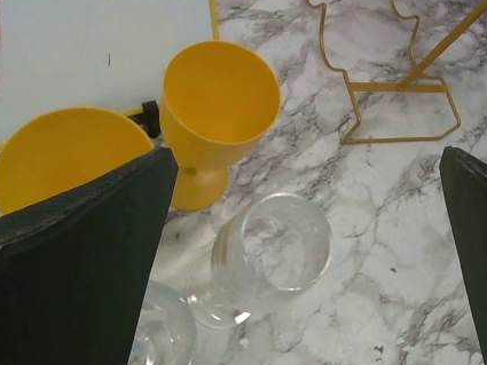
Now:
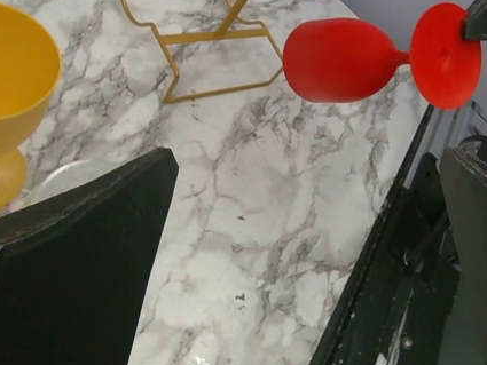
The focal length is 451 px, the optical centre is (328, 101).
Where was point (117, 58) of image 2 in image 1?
[312, 96]
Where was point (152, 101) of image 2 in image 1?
[334, 140]
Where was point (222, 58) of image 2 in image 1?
[401, 110]
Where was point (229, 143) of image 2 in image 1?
[395, 193]
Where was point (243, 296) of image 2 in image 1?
[381, 349]
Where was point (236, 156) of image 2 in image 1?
[399, 207]
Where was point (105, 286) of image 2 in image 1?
on the gripper
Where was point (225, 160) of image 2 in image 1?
[387, 209]
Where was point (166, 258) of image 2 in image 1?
[320, 289]
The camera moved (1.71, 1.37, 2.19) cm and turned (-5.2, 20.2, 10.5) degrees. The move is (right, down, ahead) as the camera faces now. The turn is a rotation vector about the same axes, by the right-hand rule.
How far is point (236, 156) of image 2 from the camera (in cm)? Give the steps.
In image 1: (399, 207)
Lens distortion: small
Corrected for the turn = (399, 207) rotated by (5.2, -20.2, -10.5) degrees = (254, 165)
Parallax in x = 254 − 236 = 18 px
Pixels from centre = 254 − 328 = -74 px
Depth = (focal length × move right − pixels from centre × move ahead) ÷ parallax = (451 × 1.71 − (-74) × 2.19) ÷ 18 = (771.21 − (-162.06)) ÷ 18 = 933.27 ÷ 18 = 51.8 cm
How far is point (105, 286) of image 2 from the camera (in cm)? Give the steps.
In image 1: it moves with the camera, so can't triangulate
Depth by eye ≈ 10.2 cm
